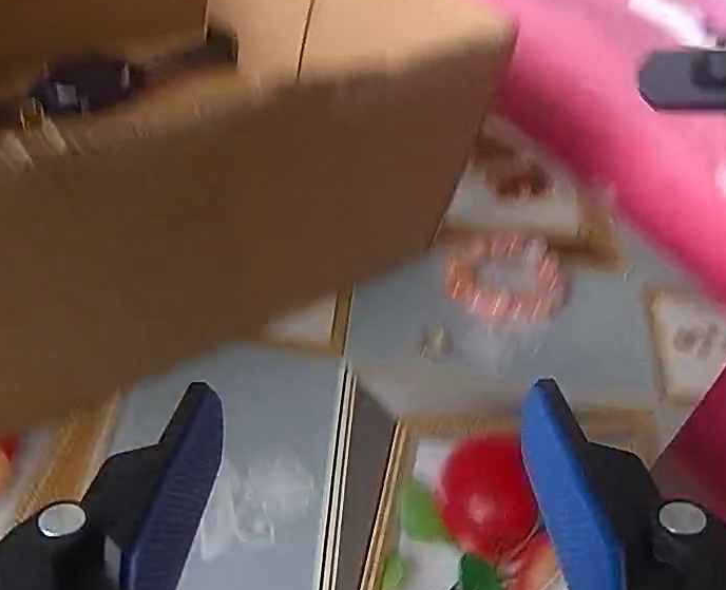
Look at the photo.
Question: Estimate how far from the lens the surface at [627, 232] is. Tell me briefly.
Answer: Relative to the camera, the surface at [627, 232] sits at a depth of 32.8cm.

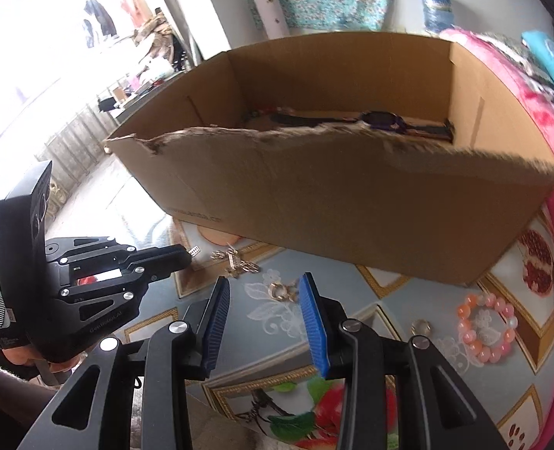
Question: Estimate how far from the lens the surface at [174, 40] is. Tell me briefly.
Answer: Relative to the camera, the surface at [174, 40] sits at a depth of 138.4cm.

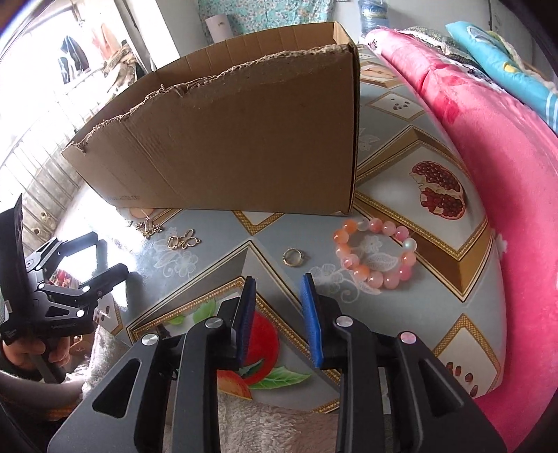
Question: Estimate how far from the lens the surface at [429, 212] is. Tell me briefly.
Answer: Relative to the camera, the surface at [429, 212] sits at a depth of 12.9cm.

